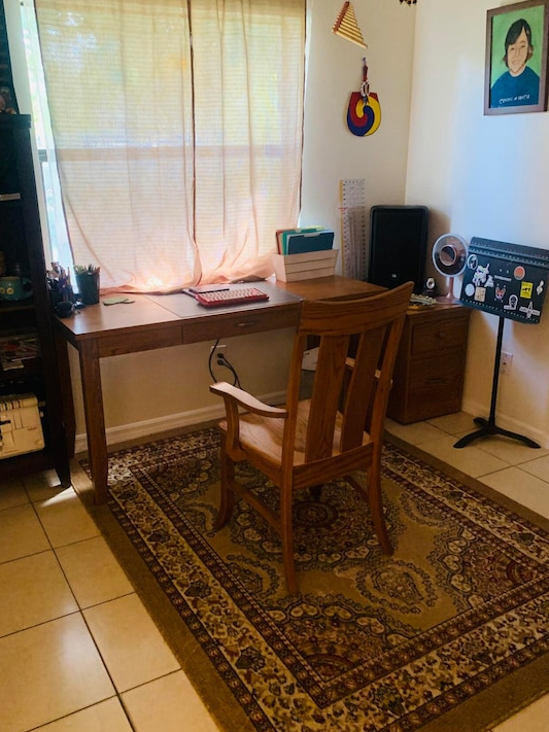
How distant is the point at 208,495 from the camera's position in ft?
8.76

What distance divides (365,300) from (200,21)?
5.91 ft

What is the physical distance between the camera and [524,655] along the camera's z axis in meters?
1.84

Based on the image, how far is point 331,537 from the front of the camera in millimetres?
2378

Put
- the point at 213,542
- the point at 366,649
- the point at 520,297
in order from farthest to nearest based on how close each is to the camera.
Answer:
the point at 520,297
the point at 213,542
the point at 366,649

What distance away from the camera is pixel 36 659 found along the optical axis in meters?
1.84

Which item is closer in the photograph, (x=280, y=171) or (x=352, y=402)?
(x=352, y=402)

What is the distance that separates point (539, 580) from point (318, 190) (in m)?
2.19

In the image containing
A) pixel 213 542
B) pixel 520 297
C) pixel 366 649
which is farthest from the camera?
pixel 520 297

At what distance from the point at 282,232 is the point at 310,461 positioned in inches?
59.0

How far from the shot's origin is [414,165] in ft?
11.7

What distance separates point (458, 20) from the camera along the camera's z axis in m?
3.15

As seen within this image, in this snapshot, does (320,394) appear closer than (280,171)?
Yes

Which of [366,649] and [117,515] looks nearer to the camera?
[366,649]

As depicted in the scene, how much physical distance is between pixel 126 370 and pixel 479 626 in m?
1.97

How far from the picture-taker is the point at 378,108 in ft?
11.2

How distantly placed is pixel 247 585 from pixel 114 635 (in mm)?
450

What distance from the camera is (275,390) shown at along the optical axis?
3.64 m

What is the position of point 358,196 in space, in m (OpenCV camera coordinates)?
(0.47, -0.94, 3.51)

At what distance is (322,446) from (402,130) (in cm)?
226

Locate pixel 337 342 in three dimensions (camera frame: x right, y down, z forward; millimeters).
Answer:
(180, -68, 1816)

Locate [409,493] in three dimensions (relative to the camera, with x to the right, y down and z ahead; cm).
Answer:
(57, 54, 269)

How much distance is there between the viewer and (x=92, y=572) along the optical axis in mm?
2200
